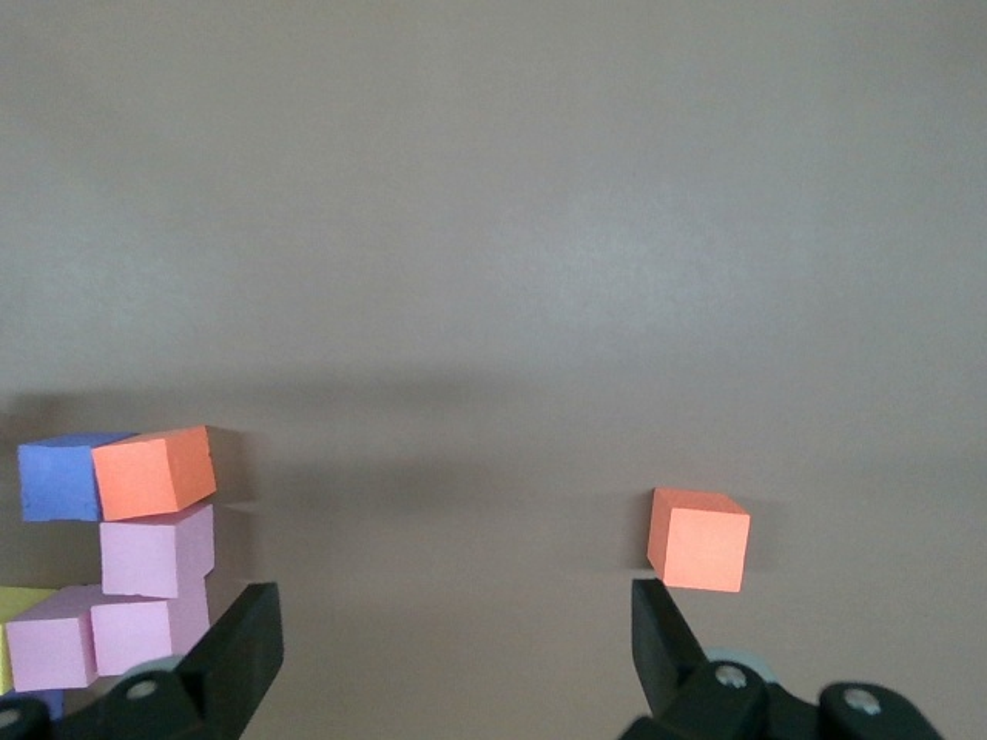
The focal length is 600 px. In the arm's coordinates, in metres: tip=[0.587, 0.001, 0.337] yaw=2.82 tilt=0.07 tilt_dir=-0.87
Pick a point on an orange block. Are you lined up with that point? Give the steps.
Orange block: at (697, 543)
Where the gripper would land: (505, 410)
Offset right in the image ≈ 0.147 m
Offset up in the image ≈ -0.094 m
Image right, in the arm's axes = (cos(yaw), sin(yaw)) = (cos(2.82), sin(2.82)) = (-0.949, 0.316)
Image up, in the arm's axes = (-sin(yaw), cos(yaw)) = (-0.316, -0.949)
Move = offset right · image right + offset up · image up = 0.147 · (-0.949, 0.316) + (-0.094) · (-0.316, -0.949) = (-0.110, 0.136) m
New position = tip + move = (0.587, 0.001) + (-0.110, 0.136) = (0.477, 0.137) m
Distance to move = √((-0.110)² + 0.136²) = 0.175 m
Lined up (within 0.02 m)? 0.175 ≥ 0.02, so no
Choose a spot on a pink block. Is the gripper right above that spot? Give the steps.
Pink block: at (139, 631)
Where the gripper would land: (505, 410)
Offset right in the image ≈ -0.294 m
Offset up in the image ≈ -0.168 m
Image right, in the arm's axes = (cos(yaw), sin(yaw)) = (cos(2.82), sin(2.82)) = (-0.949, 0.316)
Image up, in the arm's axes = (-sin(yaw), cos(yaw)) = (-0.316, -0.949)
Move = offset right · image right + offset up · image up = -0.294 · (-0.949, 0.316) + (-0.168) · (-0.316, -0.949) = (0.332, 0.067) m
New position = tip + move = (0.587, 0.001) + (0.332, 0.067) = (0.919, 0.068) m
Distance to move = √(0.332² + 0.067²) = 0.339 m
Lined up (within 0.02 m)? 0.339 ≥ 0.02, so no
